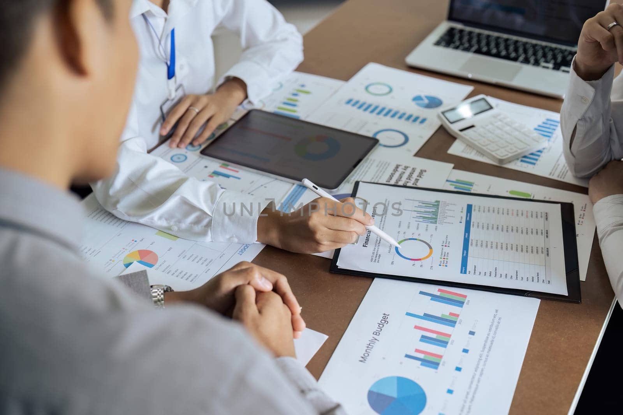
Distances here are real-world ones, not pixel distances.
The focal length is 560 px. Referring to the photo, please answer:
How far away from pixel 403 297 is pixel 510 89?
2.83 feet

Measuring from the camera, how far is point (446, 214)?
41.3 inches

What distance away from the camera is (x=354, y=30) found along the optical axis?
5.96ft

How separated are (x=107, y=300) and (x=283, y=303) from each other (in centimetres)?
45

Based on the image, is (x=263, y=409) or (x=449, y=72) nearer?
(x=263, y=409)

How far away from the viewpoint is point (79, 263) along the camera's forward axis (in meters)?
0.43

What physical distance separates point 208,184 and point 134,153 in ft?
0.55

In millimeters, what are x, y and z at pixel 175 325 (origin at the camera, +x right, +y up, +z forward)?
(-102, -88, 422)

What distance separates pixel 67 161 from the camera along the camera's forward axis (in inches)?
18.8

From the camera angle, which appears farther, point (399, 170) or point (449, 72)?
point (449, 72)

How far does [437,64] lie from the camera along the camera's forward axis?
5.19 feet

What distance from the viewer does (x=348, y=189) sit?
3.72ft

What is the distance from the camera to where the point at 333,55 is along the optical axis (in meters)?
1.67

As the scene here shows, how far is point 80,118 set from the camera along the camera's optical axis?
47 cm

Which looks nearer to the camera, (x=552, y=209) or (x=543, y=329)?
(x=543, y=329)

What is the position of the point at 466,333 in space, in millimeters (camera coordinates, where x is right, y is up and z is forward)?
(228, -186, 830)

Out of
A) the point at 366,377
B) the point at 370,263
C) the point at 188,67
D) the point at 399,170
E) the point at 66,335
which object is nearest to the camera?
the point at 66,335

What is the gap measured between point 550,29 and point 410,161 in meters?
0.70

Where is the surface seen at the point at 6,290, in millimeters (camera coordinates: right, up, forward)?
(-212, -58, 391)

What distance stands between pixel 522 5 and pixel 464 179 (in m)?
0.72

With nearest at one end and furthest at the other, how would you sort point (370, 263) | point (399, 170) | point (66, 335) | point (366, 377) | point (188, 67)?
point (66, 335)
point (366, 377)
point (370, 263)
point (399, 170)
point (188, 67)

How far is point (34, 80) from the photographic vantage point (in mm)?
427

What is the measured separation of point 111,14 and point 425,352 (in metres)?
0.59
